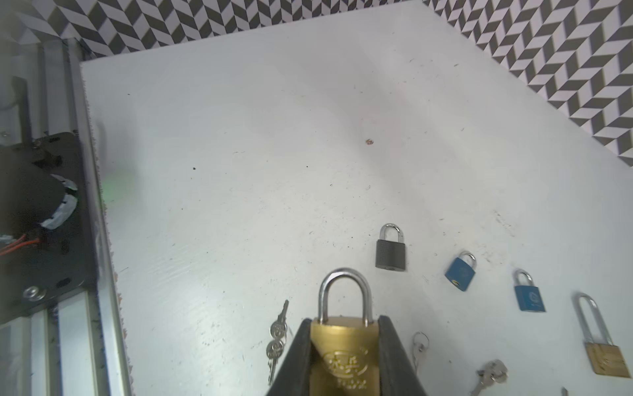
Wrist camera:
With two side-by-side cameras at this spot, which would have the smaller pixel offset between views: the silver key near (278, 327) or the brass padlock near (344, 370)?
The silver key.

If a push sent the silver key near (278, 327) sliding toward the black padlock near (390, 250), which direction would it head from the camera's viewpoint, right or left?
Right.

A robot computes the horizontal offset from the black padlock near (390, 250) to the silver key near (278, 327) in image pixels, with x increasing rightward. Is that offset negative or positive?
Negative.

By the rule that equal-sized things look smaller with distance, which of two equal-sized objects at these positions would seem largest, the silver key near (278, 327) or the brass padlock near (344, 370)?
The brass padlock.

